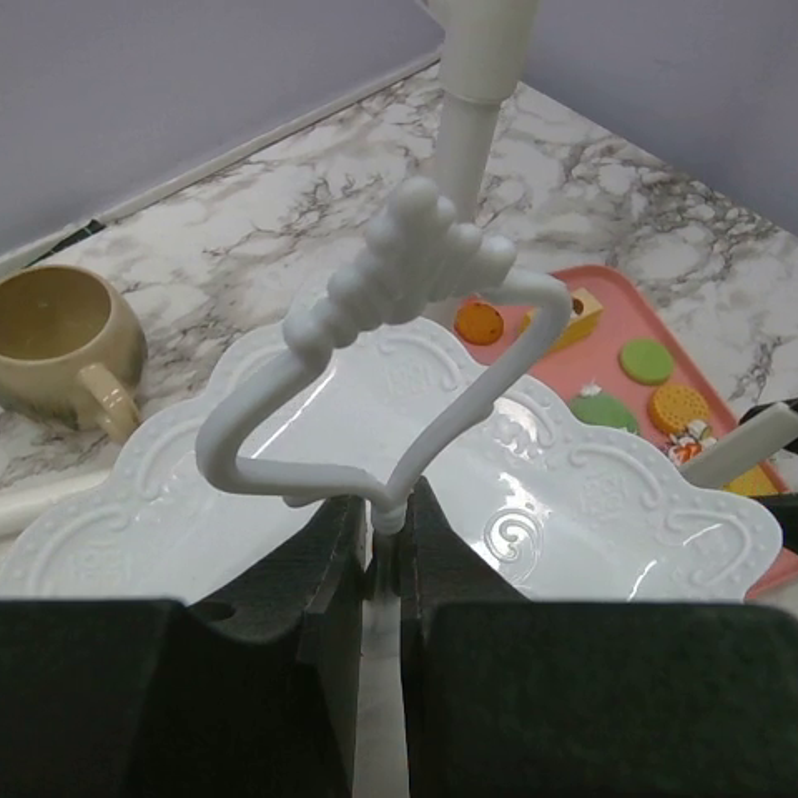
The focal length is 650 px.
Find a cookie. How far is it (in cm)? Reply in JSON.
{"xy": [645, 361], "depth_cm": 53.9}
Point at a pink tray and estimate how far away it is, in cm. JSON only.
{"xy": [589, 361], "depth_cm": 54.1}
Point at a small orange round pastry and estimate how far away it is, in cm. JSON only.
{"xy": [674, 406], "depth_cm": 51.1}
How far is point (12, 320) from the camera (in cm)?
41.9
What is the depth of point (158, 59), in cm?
54.7
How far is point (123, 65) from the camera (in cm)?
52.7
